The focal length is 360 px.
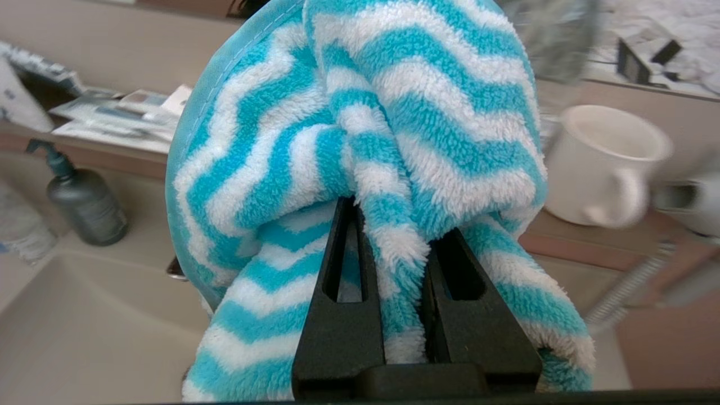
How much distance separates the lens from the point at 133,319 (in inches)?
24.63

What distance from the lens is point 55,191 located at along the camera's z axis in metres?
0.514

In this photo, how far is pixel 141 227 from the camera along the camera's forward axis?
632 millimetres

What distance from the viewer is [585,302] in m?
0.525

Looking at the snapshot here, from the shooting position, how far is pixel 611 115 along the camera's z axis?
1.175 ft

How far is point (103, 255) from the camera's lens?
60.0cm

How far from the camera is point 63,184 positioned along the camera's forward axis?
0.513 metres
